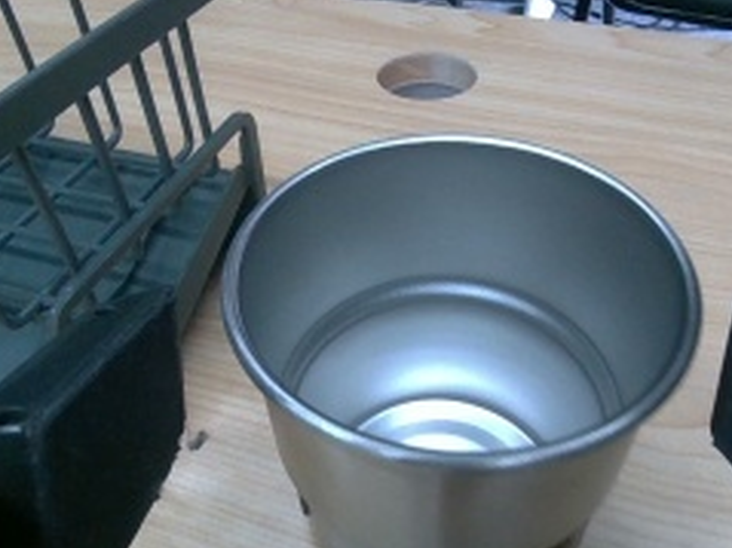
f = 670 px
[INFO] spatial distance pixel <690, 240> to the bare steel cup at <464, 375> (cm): 12
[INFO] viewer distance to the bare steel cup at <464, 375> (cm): 17
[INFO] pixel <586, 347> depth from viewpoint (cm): 14
